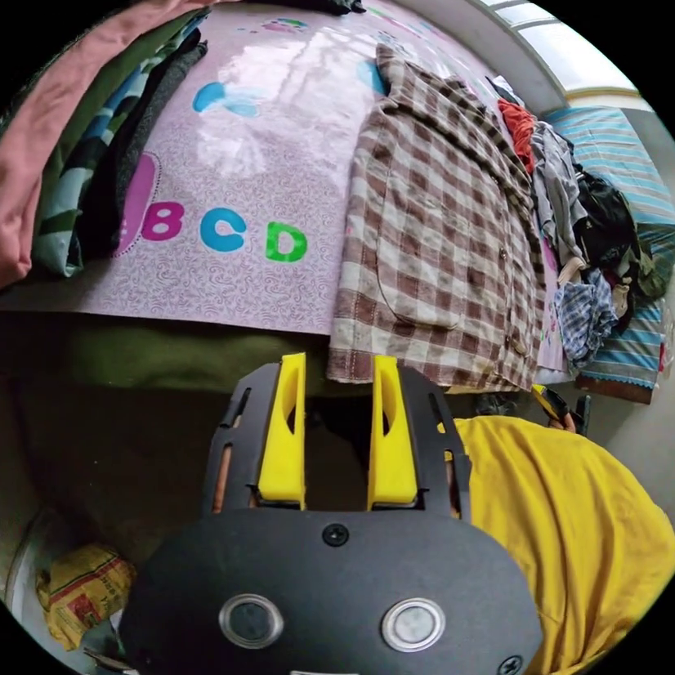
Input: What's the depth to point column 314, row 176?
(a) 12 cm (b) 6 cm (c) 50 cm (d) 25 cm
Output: d
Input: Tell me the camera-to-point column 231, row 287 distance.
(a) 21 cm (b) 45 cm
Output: a
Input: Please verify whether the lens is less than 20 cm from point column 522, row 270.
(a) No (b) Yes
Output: a
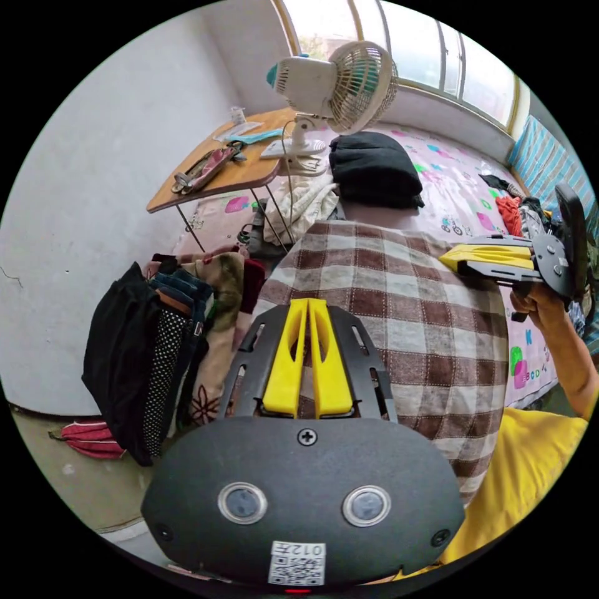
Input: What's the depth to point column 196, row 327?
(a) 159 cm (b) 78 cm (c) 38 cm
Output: c
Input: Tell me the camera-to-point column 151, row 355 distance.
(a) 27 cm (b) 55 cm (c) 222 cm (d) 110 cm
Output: a
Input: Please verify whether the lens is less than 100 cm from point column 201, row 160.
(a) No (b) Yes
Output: b
